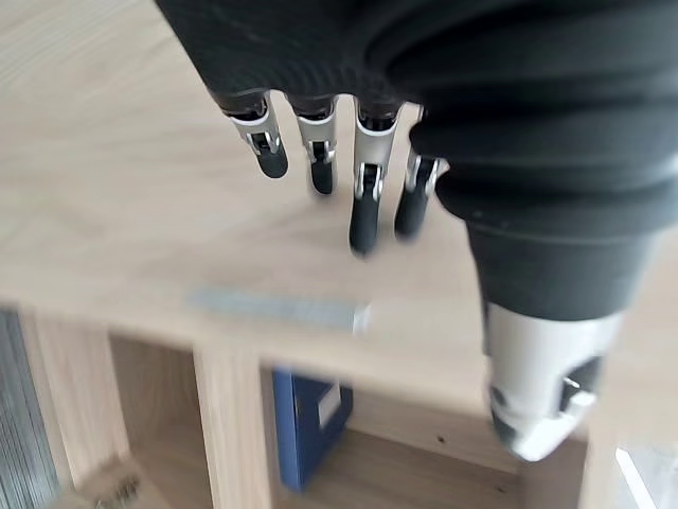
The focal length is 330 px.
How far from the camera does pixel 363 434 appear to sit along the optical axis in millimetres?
633

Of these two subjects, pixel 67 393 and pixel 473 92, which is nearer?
pixel 473 92

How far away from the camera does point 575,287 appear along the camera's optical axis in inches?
2.51

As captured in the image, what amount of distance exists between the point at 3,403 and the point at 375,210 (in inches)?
30.04

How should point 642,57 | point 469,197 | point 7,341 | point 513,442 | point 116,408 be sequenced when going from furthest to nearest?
point 116,408 → point 7,341 → point 513,442 → point 469,197 → point 642,57

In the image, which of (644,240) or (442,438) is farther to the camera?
(442,438)

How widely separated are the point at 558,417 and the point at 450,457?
1.924ft

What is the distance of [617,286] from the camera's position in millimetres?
64

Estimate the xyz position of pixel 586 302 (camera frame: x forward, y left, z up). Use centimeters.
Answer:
(6.5, -4.7, -0.6)

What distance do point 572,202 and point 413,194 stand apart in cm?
10.3

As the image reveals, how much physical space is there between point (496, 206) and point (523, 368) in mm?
42

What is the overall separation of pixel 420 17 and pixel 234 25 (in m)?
0.040

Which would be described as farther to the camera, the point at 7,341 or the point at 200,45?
the point at 7,341

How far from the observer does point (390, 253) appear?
214 mm

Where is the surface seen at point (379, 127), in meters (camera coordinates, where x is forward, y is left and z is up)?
(0.132, -0.013, 0.058)

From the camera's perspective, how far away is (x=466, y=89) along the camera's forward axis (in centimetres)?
5.6

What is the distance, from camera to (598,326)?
69mm

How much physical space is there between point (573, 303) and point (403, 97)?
5.4 centimetres

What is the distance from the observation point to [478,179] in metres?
0.064

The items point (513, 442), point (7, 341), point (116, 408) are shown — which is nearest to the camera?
point (513, 442)

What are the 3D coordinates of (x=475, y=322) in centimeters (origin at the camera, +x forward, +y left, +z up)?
(20.2, -7.9, -3.1)

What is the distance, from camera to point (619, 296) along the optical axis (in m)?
0.065

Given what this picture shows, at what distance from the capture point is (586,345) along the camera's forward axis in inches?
2.82
